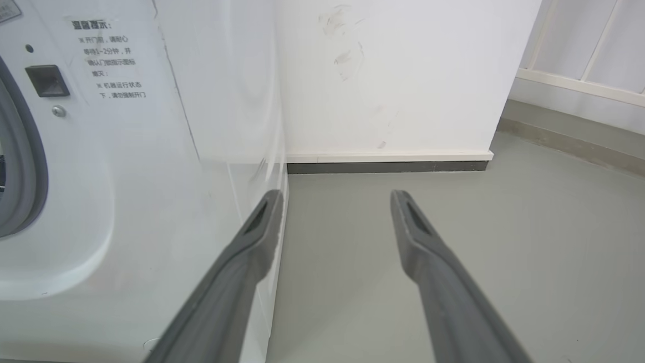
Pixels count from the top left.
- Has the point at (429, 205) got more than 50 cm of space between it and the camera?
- yep
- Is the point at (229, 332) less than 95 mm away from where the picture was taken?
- yep
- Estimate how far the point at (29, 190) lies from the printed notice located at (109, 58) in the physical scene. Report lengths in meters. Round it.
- I get 0.18 m.
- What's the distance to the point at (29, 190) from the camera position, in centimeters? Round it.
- I'd say 25 cm.
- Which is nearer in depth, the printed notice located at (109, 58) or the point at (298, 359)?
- That would be the printed notice located at (109, 58).
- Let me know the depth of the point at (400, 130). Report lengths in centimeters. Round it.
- The point at (400, 130) sits about 85 cm away.
